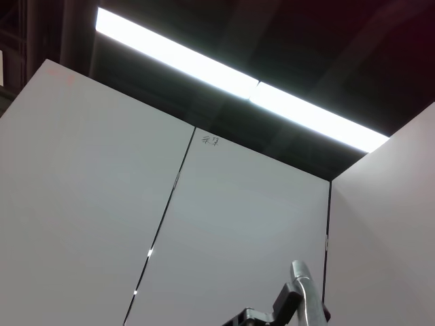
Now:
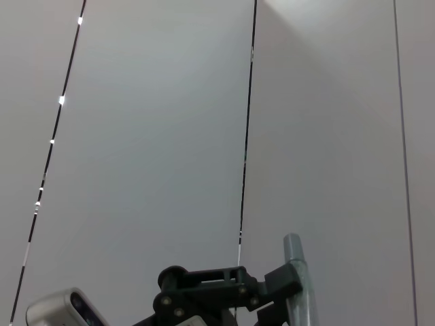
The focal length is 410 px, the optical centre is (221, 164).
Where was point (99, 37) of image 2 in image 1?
[180, 226]
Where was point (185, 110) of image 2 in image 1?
[256, 301]
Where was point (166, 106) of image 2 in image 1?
[237, 296]
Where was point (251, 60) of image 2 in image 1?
[326, 249]
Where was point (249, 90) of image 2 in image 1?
[323, 281]
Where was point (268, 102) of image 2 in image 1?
[344, 300]
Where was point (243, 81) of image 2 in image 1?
[318, 272]
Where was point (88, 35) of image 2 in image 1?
[170, 224]
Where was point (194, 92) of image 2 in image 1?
[265, 281]
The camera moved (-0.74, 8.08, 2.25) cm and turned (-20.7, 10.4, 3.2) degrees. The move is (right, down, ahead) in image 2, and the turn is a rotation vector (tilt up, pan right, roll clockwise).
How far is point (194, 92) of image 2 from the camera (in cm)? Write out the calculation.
In image 1: (265, 281)
Lens distortion: small
Corrected for the turn = (265, 281) rotated by (20.7, -10.4, -3.2) degrees = (191, 129)
Shift in y = 129 - 92 = 37 px
Pixels from centre = 129 - 164 = -35 px
Depth = (focal length · move down - pixels from centre · move ahead) / shift = (410 · 8.08 - (-35) · 2.25) / 37 = (3312.8 - (-78.75)) / 37 = 3391.55 / 37 = 91.7 cm
